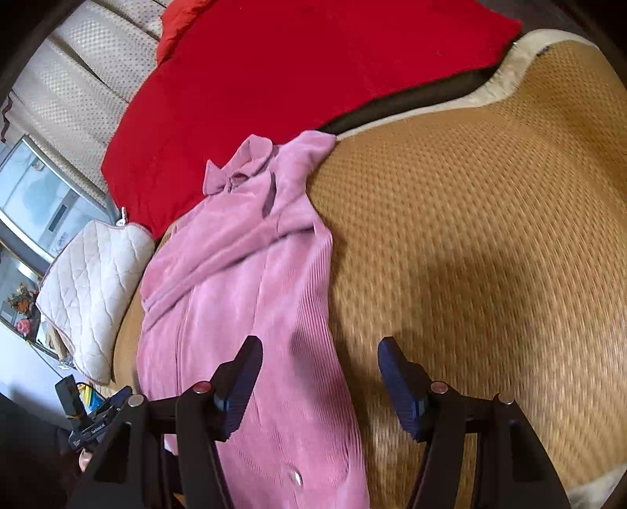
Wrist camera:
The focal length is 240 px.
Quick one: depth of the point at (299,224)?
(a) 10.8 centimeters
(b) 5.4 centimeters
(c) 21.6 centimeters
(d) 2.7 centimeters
c
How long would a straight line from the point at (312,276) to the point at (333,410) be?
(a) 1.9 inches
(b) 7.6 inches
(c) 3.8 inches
c
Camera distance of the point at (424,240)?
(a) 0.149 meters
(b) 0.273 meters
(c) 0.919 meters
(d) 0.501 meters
a
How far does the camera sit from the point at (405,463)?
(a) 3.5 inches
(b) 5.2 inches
a
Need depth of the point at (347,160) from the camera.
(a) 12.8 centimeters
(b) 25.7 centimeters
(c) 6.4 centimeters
b
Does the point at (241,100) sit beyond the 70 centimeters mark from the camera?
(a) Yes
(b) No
b
